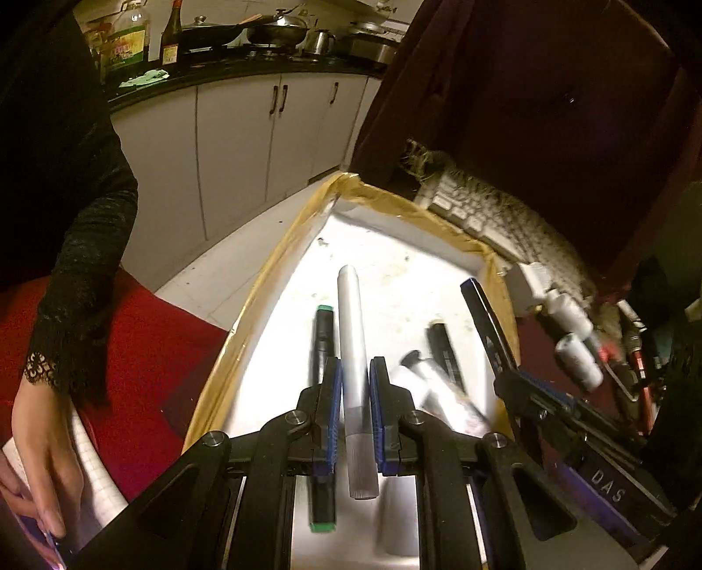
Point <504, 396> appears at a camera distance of 12.9 cm.
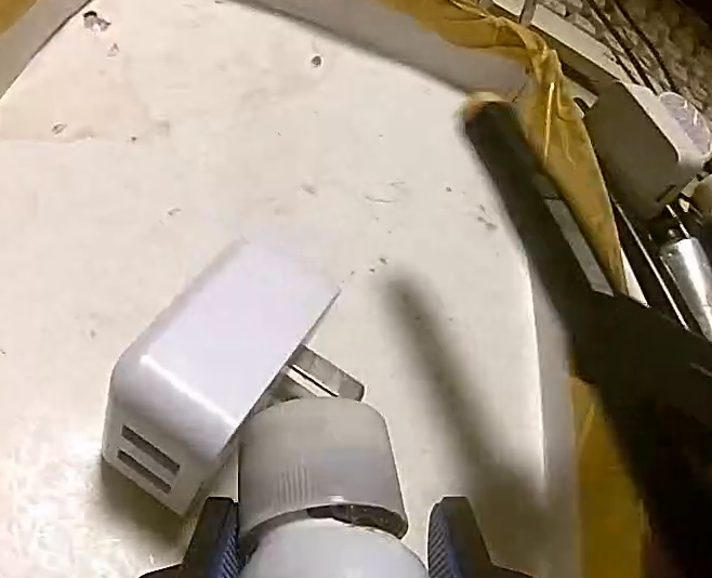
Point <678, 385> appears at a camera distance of 9.6 cm.
